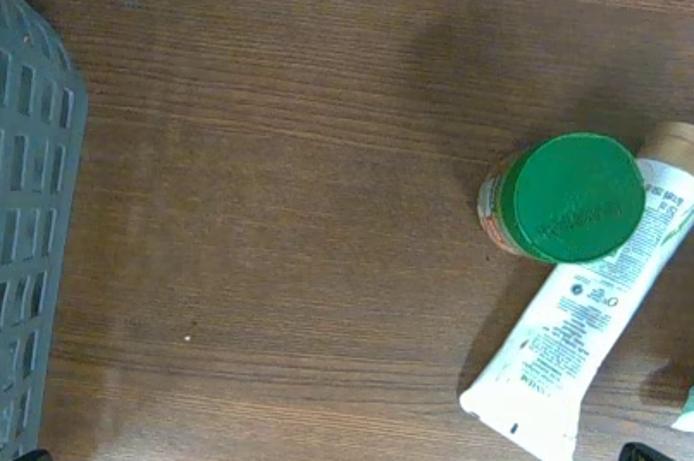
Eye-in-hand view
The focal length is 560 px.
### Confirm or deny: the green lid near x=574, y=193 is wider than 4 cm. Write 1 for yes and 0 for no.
1

